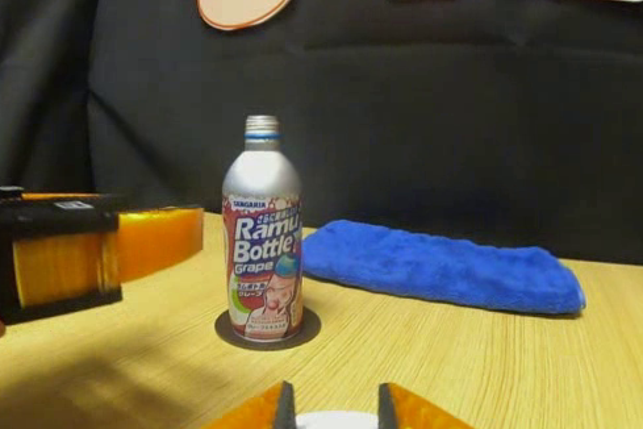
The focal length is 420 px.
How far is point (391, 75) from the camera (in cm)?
54.9
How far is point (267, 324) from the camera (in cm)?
34.4
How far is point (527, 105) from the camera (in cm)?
47.3
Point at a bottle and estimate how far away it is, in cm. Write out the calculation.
Location: (259, 186)
Edges: (225, 229), (300, 227)
Apparent span = √((300 - 225)² + (229 - 227)²) = 75 px
Physical span ≈ 5.9 cm
Distance from the camera = focal length · physical span / apparent span = 420 · 5.9 / 75 = 33.0 cm
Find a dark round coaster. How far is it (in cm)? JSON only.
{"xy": [312, 320], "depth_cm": 39.3}
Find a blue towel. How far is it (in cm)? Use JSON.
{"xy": [359, 254], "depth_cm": 52.1}
